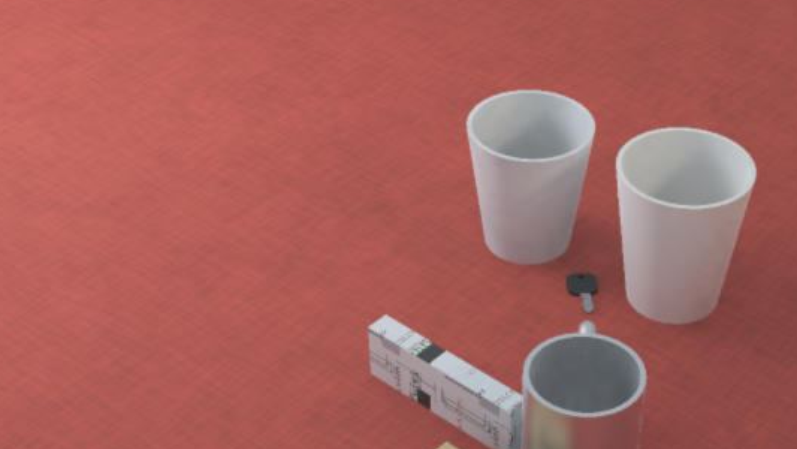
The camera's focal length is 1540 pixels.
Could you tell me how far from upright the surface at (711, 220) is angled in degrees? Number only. 7
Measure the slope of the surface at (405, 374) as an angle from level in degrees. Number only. 90
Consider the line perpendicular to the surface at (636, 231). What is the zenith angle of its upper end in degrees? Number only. 82
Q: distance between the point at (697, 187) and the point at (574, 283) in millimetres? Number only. 101
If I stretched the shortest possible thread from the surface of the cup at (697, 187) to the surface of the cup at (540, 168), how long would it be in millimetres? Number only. 27
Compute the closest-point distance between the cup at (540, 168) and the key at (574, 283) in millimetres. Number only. 21
